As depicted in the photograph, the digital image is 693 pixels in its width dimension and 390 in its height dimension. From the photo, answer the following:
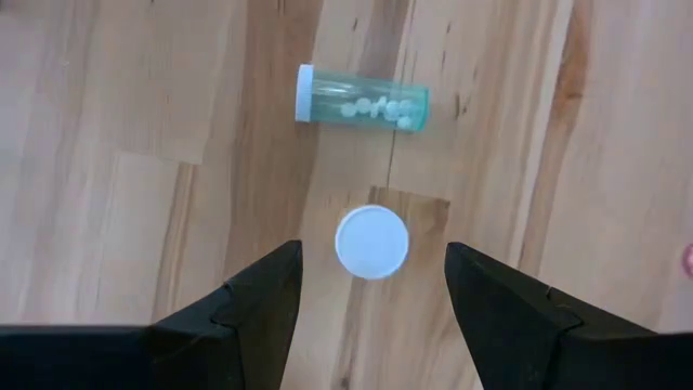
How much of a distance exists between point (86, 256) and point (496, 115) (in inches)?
9.56

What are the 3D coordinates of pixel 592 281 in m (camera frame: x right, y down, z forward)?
(0.147, 0.050, 0.209)

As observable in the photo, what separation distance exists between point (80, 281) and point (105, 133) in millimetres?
83

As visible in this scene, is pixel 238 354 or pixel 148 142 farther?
pixel 148 142

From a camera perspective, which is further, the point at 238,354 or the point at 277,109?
the point at 277,109

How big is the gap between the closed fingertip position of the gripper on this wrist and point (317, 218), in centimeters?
9.3

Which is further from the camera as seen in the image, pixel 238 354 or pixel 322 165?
pixel 322 165

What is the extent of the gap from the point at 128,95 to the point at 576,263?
272 millimetres

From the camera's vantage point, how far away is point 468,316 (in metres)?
0.091

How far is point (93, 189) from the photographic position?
19.0 centimetres

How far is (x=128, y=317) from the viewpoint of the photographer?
7.70 inches

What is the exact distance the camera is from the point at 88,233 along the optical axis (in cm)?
19.1

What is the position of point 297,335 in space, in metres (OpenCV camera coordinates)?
(-0.030, 0.079, 0.202)

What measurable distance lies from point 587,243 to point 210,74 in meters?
0.237

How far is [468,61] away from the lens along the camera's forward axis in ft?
0.643

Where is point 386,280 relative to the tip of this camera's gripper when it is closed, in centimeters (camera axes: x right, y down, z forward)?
(1.1, 2.8, 9.3)

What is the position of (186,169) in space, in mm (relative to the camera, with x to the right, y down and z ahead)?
(-89, -16, 192)

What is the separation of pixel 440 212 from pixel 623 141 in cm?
11.7

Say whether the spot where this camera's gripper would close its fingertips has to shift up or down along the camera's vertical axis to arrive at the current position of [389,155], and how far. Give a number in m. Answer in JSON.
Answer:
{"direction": "up", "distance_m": 0.043}

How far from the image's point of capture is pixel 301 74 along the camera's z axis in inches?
6.87

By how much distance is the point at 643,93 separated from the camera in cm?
20.2

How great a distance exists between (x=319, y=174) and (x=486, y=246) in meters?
0.105

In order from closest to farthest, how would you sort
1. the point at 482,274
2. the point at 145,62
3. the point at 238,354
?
the point at 238,354 → the point at 482,274 → the point at 145,62

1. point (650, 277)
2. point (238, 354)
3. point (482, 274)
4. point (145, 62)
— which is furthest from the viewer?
point (650, 277)

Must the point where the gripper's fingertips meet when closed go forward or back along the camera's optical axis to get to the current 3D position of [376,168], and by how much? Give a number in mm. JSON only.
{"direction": "forward", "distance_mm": 88}

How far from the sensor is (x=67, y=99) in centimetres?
18.5

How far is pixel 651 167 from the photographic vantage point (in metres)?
0.206
